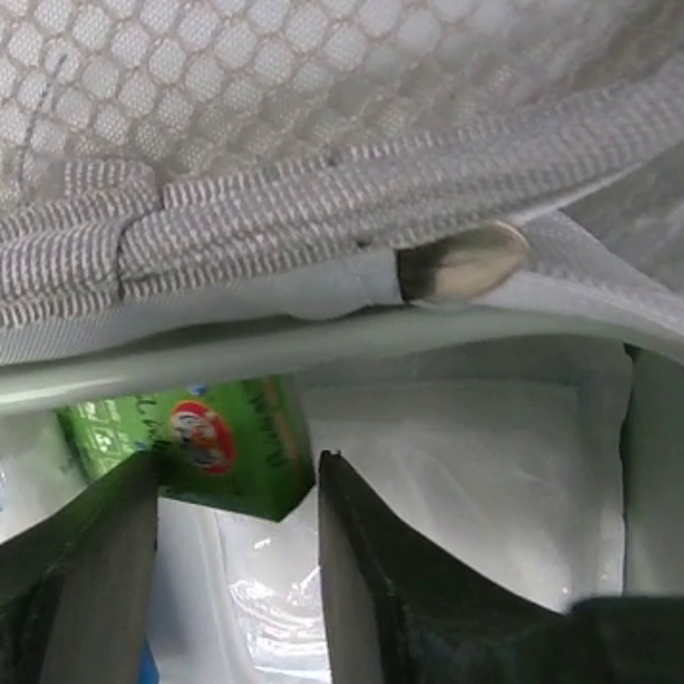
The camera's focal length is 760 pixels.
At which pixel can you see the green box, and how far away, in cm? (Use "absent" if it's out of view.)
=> <192, 435>, 13.8 centimetres
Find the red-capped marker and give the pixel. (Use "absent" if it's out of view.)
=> absent
